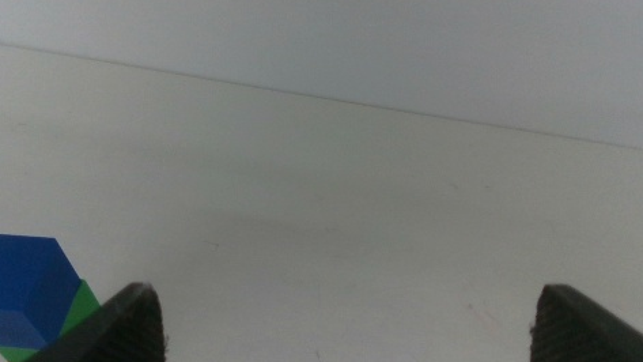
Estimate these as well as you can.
From where the picture was taken, the blue cube @ <8, 290> is about 370 millimeters away.
The distance from the blue cube @ <8, 290> to point <112, 71> is 409 millimeters.
Seen from the camera, point <263, 60> lies at a depth of 668 millimeters.
The depth at point <70, 170> is 620 millimeters.
